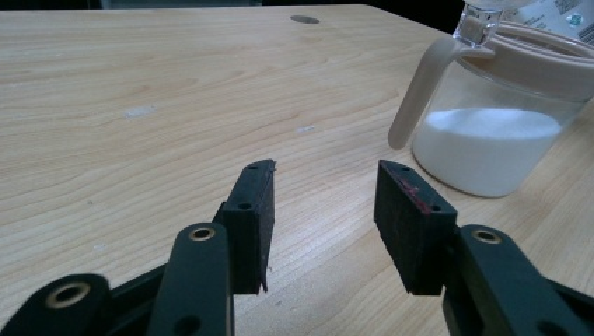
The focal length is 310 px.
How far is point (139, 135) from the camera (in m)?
0.206
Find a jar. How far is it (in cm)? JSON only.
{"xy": [491, 140], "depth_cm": 18.1}
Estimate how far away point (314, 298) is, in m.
0.135
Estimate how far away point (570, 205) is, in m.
0.212
